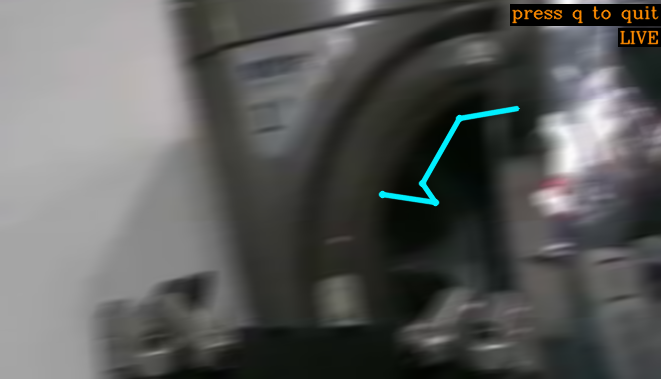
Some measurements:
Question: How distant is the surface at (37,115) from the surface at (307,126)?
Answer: Approximately 94.3 cm.

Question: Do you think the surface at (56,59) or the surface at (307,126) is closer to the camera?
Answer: The surface at (307,126).

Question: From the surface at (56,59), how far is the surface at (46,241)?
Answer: Approximately 44.8 cm.

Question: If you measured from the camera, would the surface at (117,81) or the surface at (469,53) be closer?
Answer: The surface at (469,53).

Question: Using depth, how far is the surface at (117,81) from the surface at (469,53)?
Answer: Approximately 93.9 cm.

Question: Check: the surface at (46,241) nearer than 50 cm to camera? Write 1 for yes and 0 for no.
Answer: 0

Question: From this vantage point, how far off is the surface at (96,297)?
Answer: Approximately 113.4 cm.

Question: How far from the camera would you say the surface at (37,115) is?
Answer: Approximately 114.0 cm.

